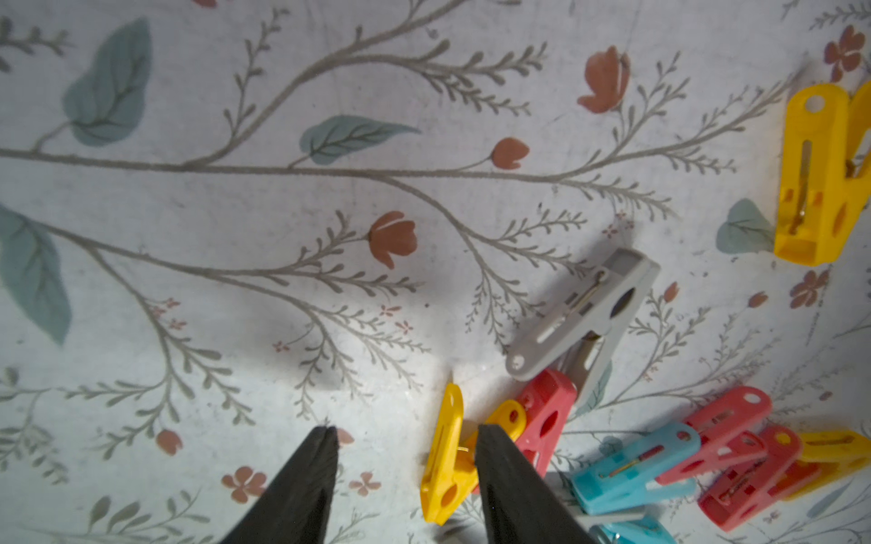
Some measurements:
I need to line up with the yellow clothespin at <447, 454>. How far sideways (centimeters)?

Right 1.2 centimeters

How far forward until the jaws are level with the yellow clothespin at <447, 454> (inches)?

About 0.2 inches

